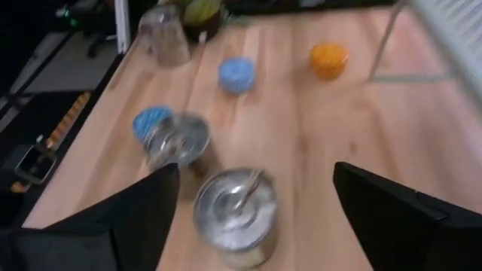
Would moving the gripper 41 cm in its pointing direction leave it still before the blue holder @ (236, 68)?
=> No
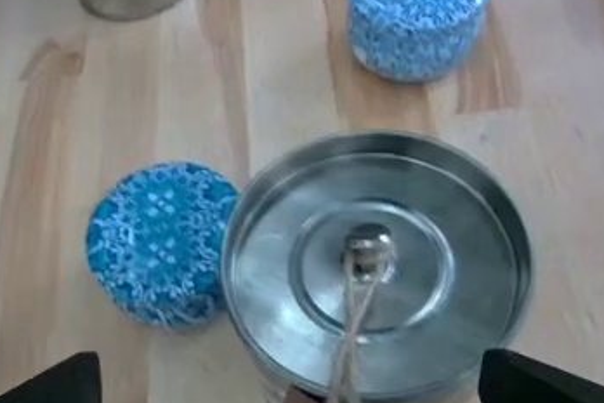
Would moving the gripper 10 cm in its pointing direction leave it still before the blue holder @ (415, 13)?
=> Yes
